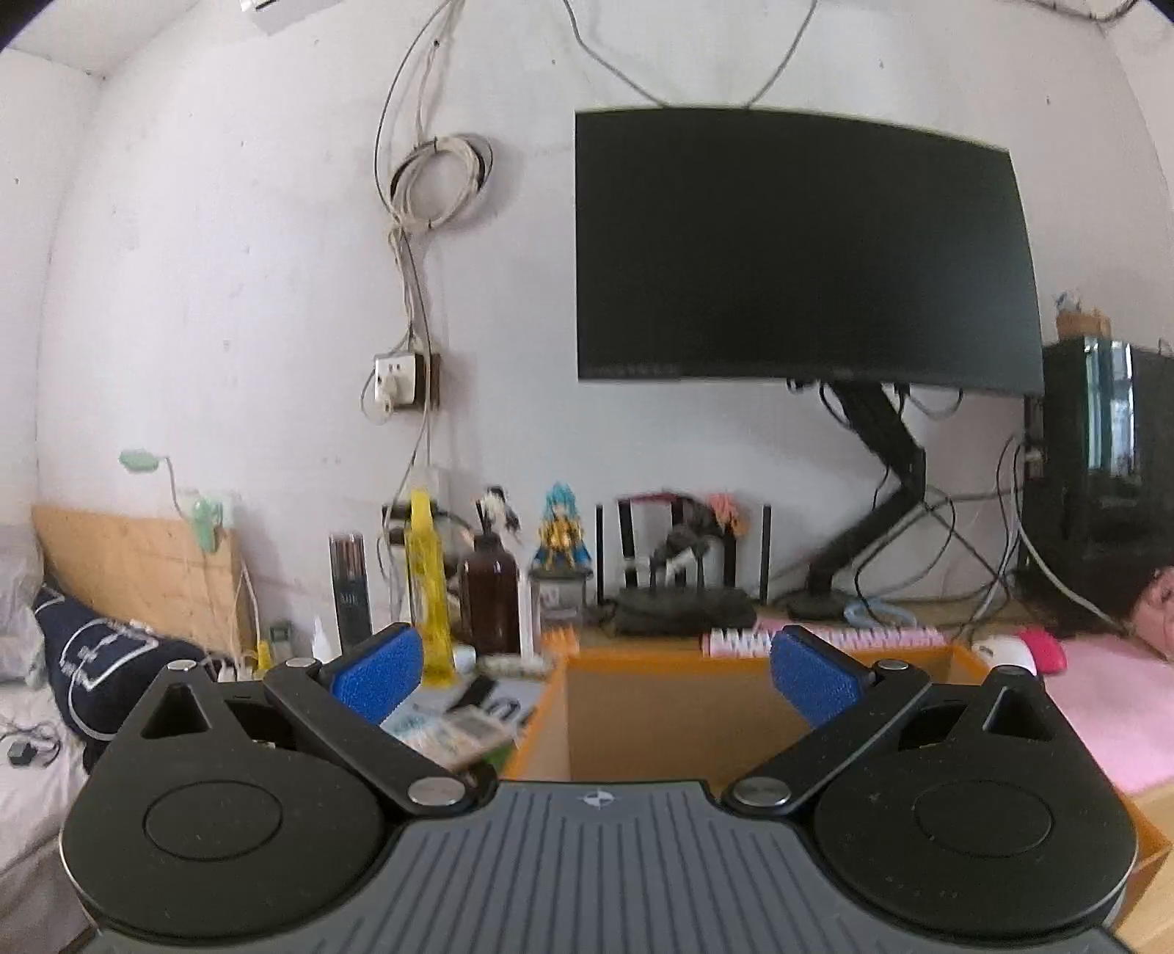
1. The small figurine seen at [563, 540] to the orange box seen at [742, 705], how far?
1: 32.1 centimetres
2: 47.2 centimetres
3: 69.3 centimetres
1: 32.1 centimetres
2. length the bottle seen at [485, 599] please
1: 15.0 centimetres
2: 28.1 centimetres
1: 15.0 centimetres
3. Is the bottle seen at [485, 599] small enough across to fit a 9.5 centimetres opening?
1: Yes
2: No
1: Yes
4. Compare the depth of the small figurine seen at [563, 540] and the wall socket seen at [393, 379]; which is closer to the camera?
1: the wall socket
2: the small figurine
2: the small figurine
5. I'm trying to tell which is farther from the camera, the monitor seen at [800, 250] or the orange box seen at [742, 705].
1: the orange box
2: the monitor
2: the monitor
